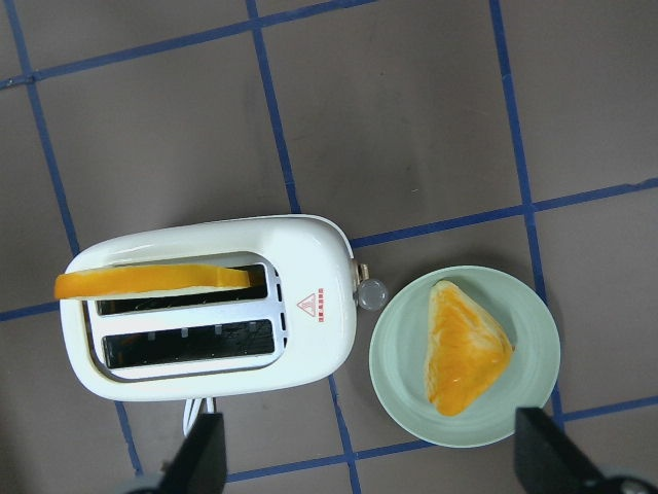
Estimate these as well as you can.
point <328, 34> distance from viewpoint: 482 millimeters
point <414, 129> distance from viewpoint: 494 millimeters
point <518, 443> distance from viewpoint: 142 millimeters
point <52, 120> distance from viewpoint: 501 millimeters
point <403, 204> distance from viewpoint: 505 millimeters
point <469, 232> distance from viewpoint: 507 millimeters
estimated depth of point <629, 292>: 511 millimeters
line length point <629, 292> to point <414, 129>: 290 millimeters
